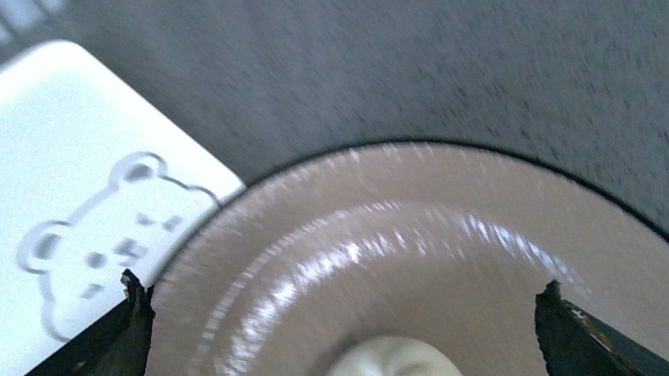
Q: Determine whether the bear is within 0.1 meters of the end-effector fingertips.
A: no
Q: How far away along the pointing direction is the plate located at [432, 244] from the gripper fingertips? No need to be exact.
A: 0.09 meters
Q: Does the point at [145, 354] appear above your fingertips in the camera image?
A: no
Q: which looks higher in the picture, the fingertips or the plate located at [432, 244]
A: the plate located at [432, 244]
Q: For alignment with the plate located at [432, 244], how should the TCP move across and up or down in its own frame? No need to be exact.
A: 0.05 meters to the right, then 0.04 meters down
